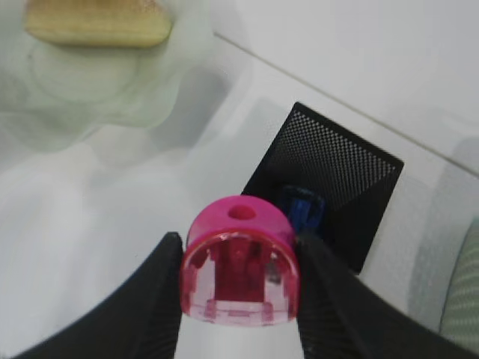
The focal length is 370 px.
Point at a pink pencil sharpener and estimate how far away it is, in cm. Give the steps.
Pixel: (240, 272)
Edges: (239, 196), (239, 324)
Size in pixels = 324 - 196 = 128 px
Real size ≈ 4.0 cm
Depth = focal length * real size / size in pixels = 370 * 4.0 / 128 = 11.6 cm
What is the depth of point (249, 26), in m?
0.375
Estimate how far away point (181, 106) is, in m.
0.329
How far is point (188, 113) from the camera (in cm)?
32.8
